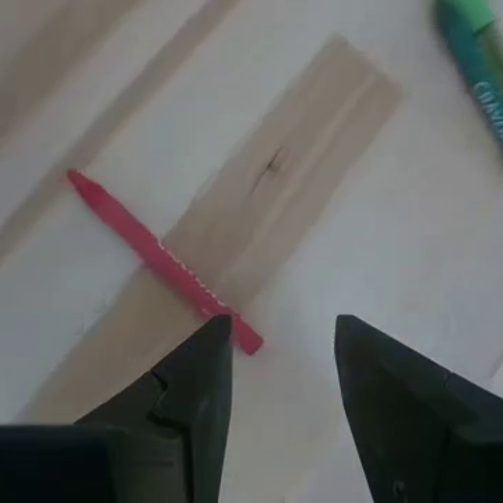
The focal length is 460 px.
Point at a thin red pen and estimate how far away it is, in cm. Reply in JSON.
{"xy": [162, 261], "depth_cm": 15.7}
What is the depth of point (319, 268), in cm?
16.8
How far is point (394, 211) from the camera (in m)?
0.175
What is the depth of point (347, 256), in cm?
17.0
